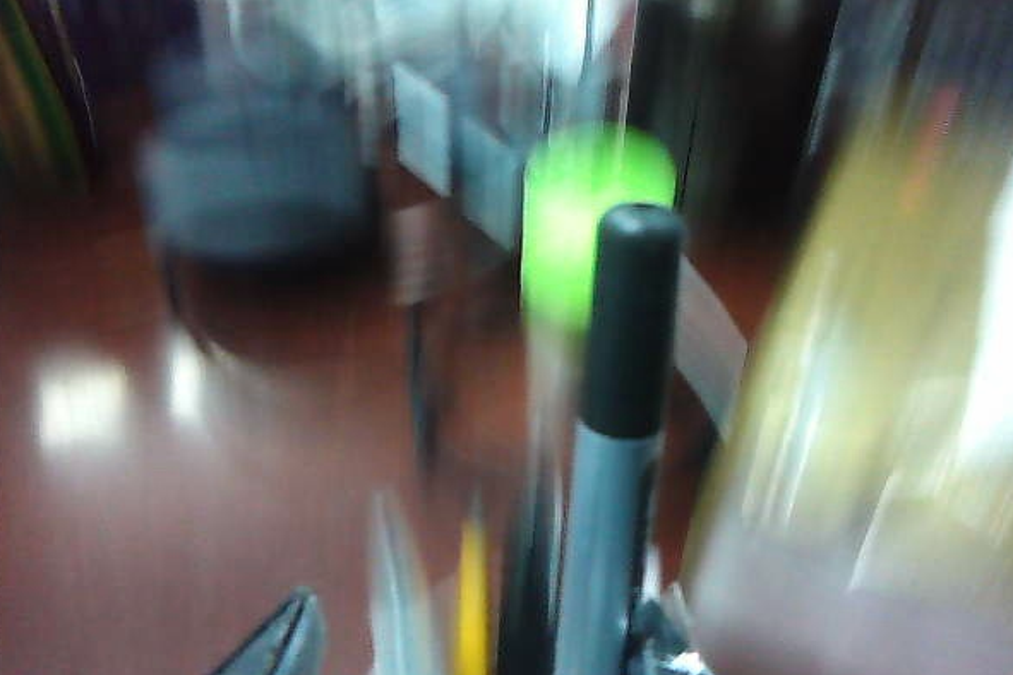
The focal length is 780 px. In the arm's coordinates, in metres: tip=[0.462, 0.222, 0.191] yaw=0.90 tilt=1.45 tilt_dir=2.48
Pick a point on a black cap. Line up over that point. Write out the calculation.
Black cap: at (636, 396)
Spot straight below the gripper: below the image
Offset right in the image ≈ 0.019 m
Offset up in the image ≈ 0.004 m
Image right, in the arm's axes = (cos(yaw), sin(yaw)) = (cos(0.90), sin(0.90)) = (0.622, 0.783)
Image up, in the arm's axes = (-sin(yaw), cos(yaw)) = (-0.783, 0.622)
Move = offset right * image right + offset up * image up = 0.019 * (0.622, 0.783) + 0.004 * (-0.783, 0.622) = (0.009, 0.017) m
Target = tip + move = (0.462, 0.222) + (0.009, 0.017) = (0.471, 0.239) m
Length of the move = sqrt(0.009^2 + 0.017^2) = 0.019 m
Lined up before the move (within 0.02 m)? 0.019 < 0.02, so yes
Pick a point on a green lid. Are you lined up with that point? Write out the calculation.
Green lid: at (588, 170)
Spot straight below the gripper: below the image
Offset right in the image ≈ 0.019 m
Offset up in the image ≈ 0.199 m
Image right, in the arm's axes = (cos(yaw), sin(yaw)) = (cos(0.90), sin(0.90)) = (0.622, 0.783)
Image up, in the arm's axes = (-sin(yaw), cos(yaw)) = (-0.783, 0.622)
Move = offset right * image right + offset up * image up = 0.019 * (0.622, 0.783) + 0.199 * (-0.783, 0.622) = (-0.144, 0.139) m
Target = tip + move = (0.462, 0.222) + (-0.144, 0.139) = (0.318, 0.361) m
Length of the move = sqrt((-0.144)^2 + 0.139^2) = 0.200 m
Lined up (within 0.02 m)? 0.200 >= 0.02, so no
